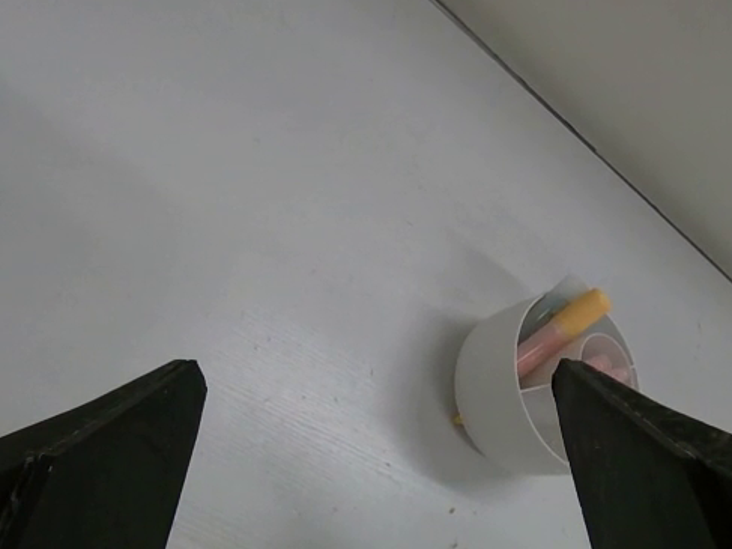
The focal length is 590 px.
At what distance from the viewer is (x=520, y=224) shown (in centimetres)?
61.6

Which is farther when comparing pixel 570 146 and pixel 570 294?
pixel 570 146

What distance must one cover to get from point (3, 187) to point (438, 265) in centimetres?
33.5

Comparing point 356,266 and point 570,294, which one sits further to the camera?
point 356,266

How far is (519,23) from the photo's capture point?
661 mm

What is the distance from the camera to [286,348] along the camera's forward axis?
0.438m

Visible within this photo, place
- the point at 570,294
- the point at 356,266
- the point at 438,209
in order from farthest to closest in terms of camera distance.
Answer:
the point at 438,209, the point at 356,266, the point at 570,294

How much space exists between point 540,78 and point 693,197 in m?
0.264

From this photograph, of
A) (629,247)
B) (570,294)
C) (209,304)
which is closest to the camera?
(209,304)

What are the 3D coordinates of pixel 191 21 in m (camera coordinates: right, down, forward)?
(-0.138, -0.200, 0.486)

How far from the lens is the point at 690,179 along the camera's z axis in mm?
736

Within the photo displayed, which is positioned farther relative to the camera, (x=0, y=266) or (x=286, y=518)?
(x=286, y=518)

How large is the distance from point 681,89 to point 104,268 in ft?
2.033

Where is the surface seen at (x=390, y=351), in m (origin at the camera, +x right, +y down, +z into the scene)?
(0.020, 0.064, 0.483)

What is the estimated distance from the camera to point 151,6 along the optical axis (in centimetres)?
47.1

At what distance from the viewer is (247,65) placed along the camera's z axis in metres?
0.501

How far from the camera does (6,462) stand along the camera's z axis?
0.278ft

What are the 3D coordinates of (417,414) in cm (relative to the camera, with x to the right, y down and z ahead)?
(4.2, 11.5, 47.7)

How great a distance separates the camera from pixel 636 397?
10.9 centimetres

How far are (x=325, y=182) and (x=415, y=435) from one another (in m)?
0.223

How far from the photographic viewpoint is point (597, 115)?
28.13 inches

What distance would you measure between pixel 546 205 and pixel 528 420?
310 millimetres

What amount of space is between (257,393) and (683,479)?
36.3 centimetres
